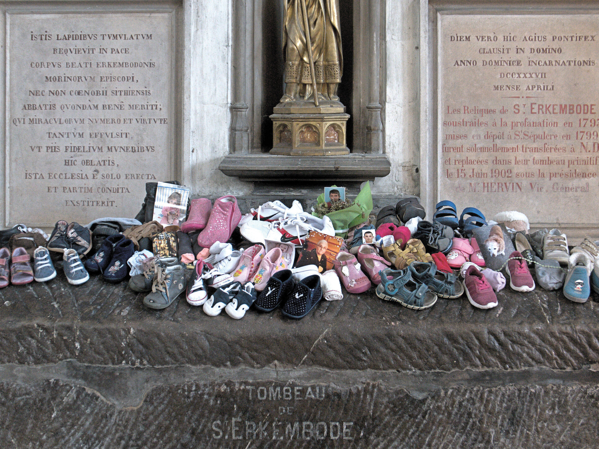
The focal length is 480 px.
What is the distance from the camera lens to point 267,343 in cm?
193

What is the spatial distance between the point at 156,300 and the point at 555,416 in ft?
5.48

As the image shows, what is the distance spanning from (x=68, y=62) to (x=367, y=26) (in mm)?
2221

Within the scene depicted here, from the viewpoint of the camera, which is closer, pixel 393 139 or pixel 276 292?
pixel 276 292

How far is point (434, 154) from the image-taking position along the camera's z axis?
3525 millimetres

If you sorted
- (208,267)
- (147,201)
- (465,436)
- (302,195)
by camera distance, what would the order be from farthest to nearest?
(302,195)
(147,201)
(208,267)
(465,436)

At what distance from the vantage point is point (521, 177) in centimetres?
350

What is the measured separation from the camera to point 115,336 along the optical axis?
1.95 m

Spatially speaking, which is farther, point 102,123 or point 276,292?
point 102,123

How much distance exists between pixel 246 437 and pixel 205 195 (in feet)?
6.54

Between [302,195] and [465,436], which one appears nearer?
[465,436]

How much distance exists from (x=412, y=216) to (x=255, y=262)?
101 cm

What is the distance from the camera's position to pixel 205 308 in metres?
2.02

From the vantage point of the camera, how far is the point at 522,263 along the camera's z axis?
2234mm

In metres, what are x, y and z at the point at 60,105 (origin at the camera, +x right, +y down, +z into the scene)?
(-1.77, -0.88, 3.55)

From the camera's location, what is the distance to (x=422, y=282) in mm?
2104

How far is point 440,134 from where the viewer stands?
11.5 feet

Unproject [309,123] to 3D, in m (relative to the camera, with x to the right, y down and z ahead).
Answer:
(0.07, -0.70, 3.37)

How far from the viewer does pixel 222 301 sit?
6.68 ft

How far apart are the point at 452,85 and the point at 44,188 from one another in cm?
310

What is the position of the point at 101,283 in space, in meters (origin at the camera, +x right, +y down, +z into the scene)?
(-0.93, 0.28, 2.25)

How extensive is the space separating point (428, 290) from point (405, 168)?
1.60 metres

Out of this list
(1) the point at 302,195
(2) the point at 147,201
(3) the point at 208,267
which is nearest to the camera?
(3) the point at 208,267
